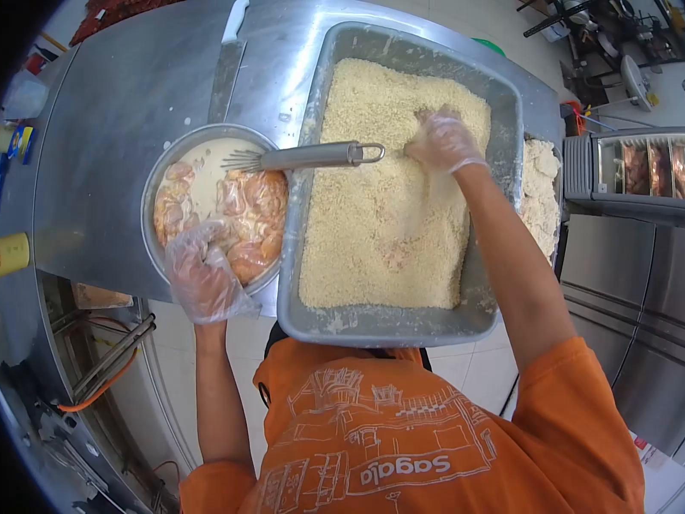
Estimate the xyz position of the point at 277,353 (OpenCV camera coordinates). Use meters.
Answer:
(-0.135, 0.194, 0.496)

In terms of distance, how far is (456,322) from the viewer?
0.391 meters

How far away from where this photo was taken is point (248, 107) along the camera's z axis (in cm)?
40.0

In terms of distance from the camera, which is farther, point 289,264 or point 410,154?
point 410,154

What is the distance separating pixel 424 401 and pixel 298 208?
0.856 feet

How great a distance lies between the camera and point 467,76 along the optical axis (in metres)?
0.326

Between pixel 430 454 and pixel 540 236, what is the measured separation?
54.3 cm

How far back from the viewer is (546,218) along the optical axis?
46.7 cm

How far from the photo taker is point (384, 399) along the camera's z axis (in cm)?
25.9

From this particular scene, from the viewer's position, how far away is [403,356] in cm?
44.8

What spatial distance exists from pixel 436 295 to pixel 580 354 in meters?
0.315

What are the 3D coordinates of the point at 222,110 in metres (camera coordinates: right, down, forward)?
(-0.226, -0.263, 0.389)

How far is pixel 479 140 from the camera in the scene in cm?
39.0

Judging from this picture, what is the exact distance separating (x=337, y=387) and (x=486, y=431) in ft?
0.575

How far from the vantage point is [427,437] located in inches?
7.21

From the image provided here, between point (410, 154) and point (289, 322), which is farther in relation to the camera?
point (410, 154)

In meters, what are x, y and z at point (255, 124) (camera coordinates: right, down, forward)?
(-0.161, -0.234, 0.409)

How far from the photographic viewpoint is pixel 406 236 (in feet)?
1.437

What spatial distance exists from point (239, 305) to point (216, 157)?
20.6 cm

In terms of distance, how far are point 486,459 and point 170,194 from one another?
465 millimetres

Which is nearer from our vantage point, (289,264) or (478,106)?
(289,264)
